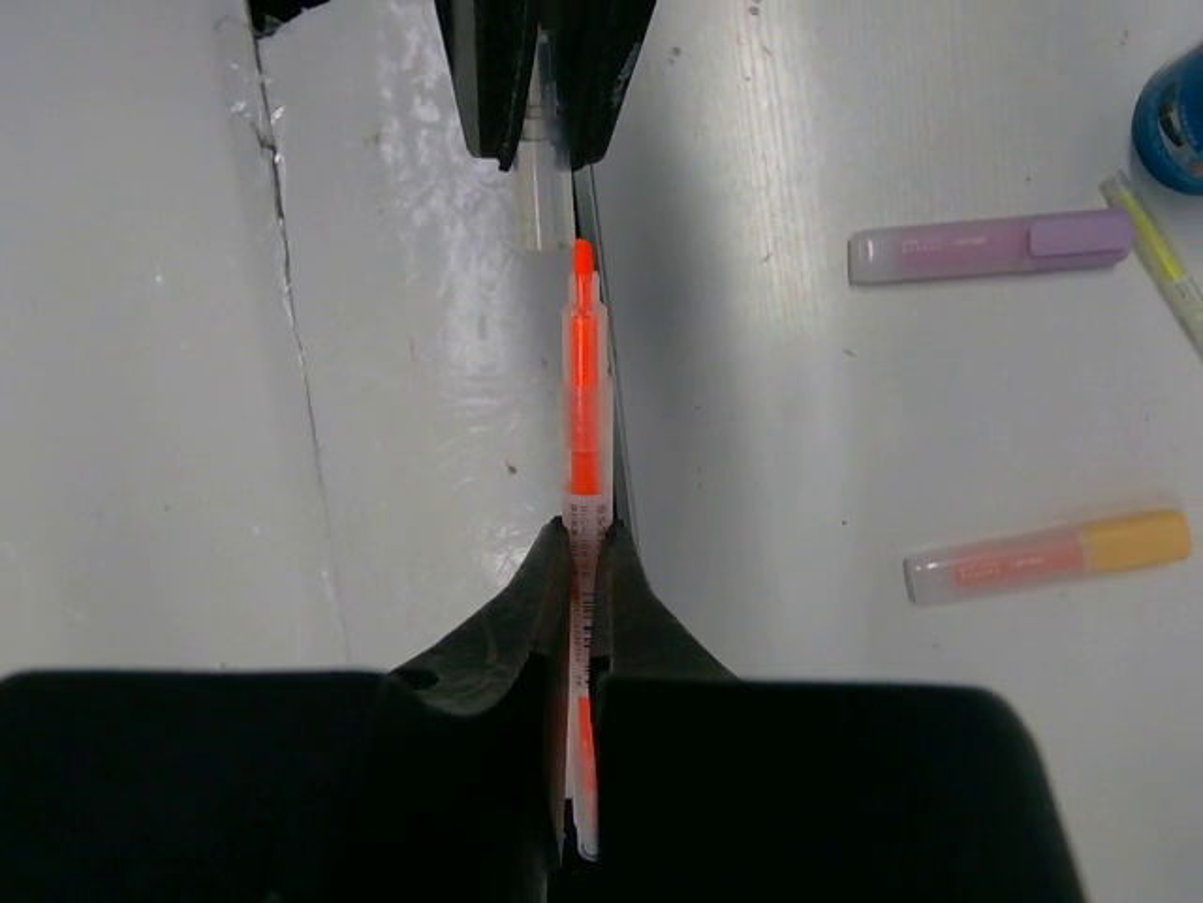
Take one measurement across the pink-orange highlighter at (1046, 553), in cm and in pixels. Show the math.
Actual span: about 2.2 cm
Edges: (1043, 532), (1052, 580)
Span in pixels = sqrt((1052 - 1043)^2 + (580 - 532)^2) = 49 px
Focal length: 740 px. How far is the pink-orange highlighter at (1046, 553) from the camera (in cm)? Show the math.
Distance = focal length * actual span / span in pixels = 740 * 2.2 / 49 = 33.2 cm
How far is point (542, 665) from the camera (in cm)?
7.9
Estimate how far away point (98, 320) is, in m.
0.386
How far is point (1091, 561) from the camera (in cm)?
32.5
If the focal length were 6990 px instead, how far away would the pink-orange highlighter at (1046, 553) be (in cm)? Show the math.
Distance = focal length * actual span / span in pixels = 6990 * 2.2 / 49 = 313.8 cm
